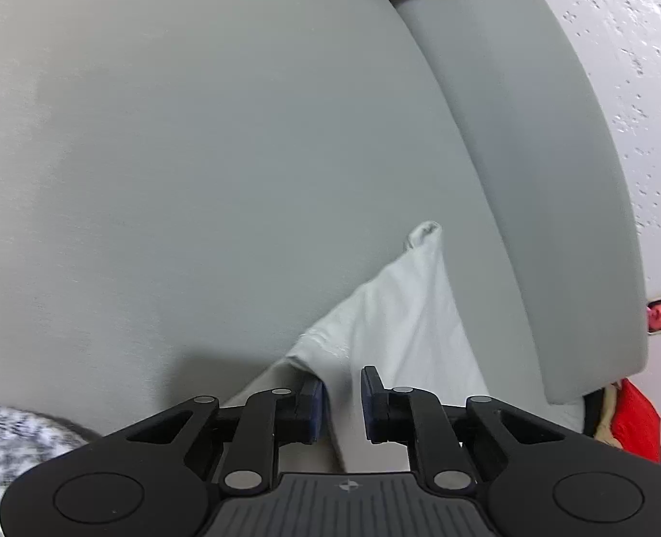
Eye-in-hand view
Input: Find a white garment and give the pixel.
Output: [395, 316]
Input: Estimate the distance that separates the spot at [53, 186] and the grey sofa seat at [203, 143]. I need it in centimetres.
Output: 8.4 cm
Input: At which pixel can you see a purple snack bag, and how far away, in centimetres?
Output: No purple snack bag in view, so I can't say.
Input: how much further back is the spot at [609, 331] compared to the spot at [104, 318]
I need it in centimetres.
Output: 37.9 cm
